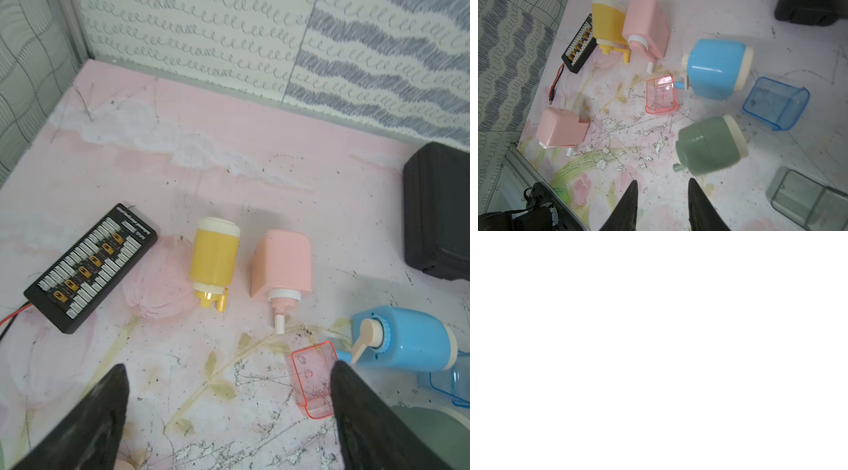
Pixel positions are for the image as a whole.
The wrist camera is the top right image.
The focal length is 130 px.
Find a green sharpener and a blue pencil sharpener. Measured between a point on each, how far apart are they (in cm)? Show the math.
Green sharpener: pixel (708, 143), depth ≈ 13.6 cm
Blue pencil sharpener: pixel (716, 67), depth ≈ 14.7 cm
Gap across the image ≈ 7.9 cm
Depth gap = 14.7 − 13.6 = 1.1 cm
Total distance = √(gap across the image² + depth gap²) = √(7.9² + 1.1²) = 8.0 cm
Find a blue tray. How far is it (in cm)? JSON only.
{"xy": [776, 102], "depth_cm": 18.9}
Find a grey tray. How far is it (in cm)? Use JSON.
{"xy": [806, 198], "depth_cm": 16.5}
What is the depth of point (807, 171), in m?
0.168
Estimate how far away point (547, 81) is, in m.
0.410
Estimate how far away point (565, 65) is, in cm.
38.7
